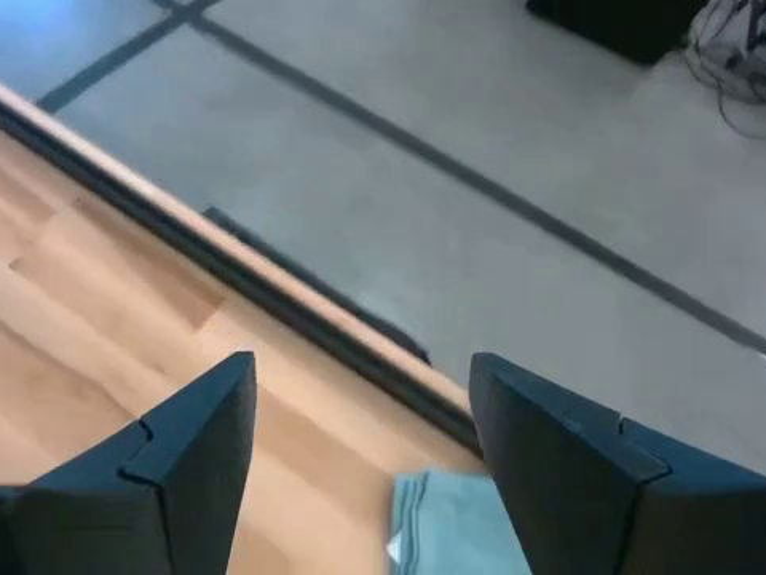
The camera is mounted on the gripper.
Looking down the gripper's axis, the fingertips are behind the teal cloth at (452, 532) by 195 millimetres.
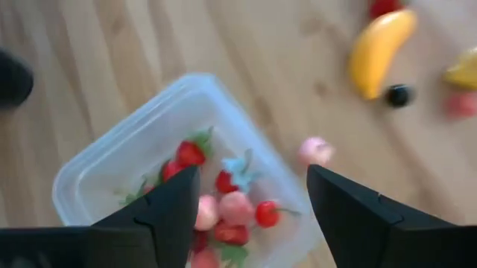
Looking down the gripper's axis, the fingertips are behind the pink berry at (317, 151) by 111 millimetres.
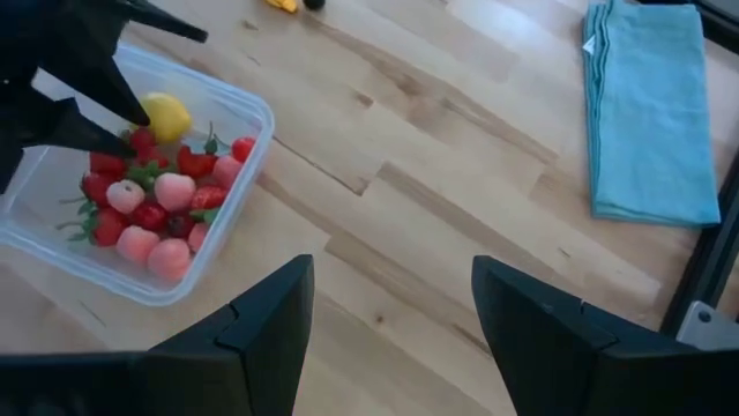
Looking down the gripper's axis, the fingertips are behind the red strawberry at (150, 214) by 187 millimetres.
